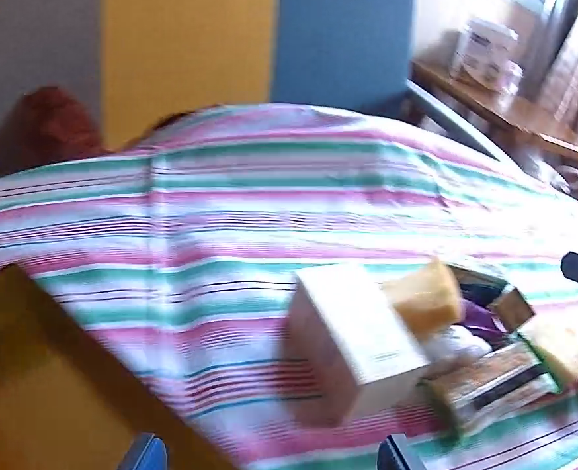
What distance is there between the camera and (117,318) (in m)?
0.283

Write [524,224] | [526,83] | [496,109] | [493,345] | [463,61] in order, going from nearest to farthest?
[493,345] < [524,224] < [496,109] < [463,61] < [526,83]

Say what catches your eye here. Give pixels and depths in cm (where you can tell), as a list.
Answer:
- striped bedcover (213,213): 40.4 cm
- yellow sponge (424,295): 26.8 cm
- white box (356,351): 23.1 cm
- clear packet (491,390)
- gold tray (28,437): 19.6 cm

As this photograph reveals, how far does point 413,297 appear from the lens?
0.271 meters

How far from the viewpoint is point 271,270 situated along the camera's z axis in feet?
1.152

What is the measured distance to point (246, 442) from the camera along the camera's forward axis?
0.221 metres

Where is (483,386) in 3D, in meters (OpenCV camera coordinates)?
(0.141, 0.101, 0.254)

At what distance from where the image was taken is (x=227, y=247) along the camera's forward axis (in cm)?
36.3

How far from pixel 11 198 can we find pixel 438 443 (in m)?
0.484

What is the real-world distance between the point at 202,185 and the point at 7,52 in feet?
2.326

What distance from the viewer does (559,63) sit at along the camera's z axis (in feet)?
4.278

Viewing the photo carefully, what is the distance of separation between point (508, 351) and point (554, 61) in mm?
1658

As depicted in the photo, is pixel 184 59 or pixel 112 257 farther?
pixel 184 59

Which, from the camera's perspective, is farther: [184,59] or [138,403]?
[184,59]

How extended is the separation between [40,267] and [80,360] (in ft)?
0.393

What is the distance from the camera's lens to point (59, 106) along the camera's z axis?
29.31 inches

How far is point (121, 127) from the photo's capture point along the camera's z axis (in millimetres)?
866

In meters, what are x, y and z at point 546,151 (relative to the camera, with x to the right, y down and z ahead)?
(0.792, -0.305, 1.076)
